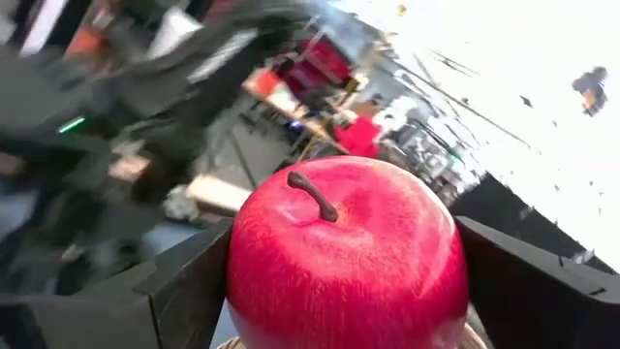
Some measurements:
The fingertips will meet the stem at pixel 297,182 after a gripper-frame move of 1 cm left, 2 cm up and 1 cm back.
The separation between the fingertips and the red apple at pixel 347,269 measures 3 cm.
